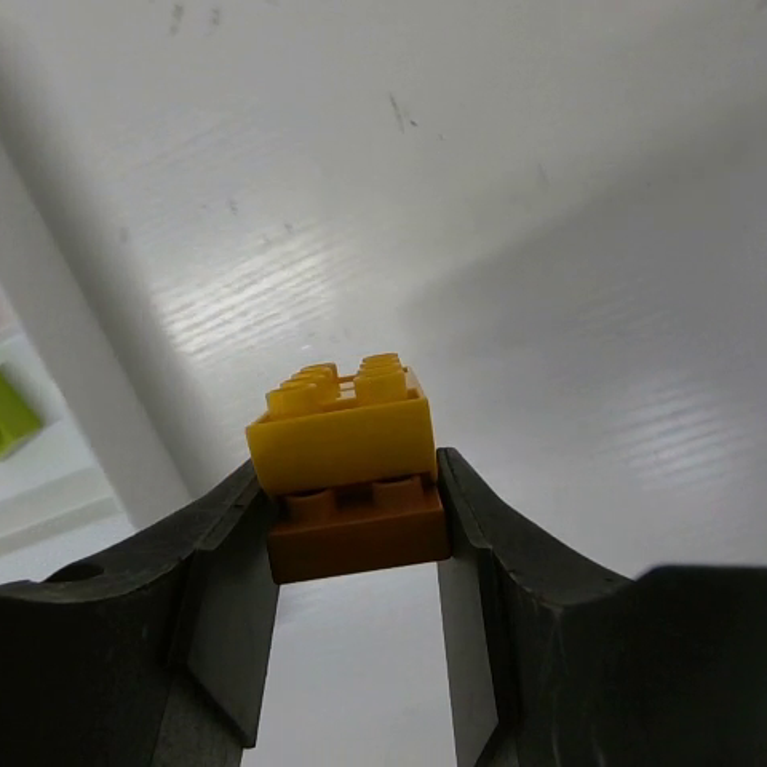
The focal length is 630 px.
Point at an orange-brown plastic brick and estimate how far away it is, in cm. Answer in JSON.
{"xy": [357, 531], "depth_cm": 10.9}
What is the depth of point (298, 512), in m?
0.112
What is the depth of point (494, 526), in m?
0.095
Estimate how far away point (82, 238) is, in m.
0.246
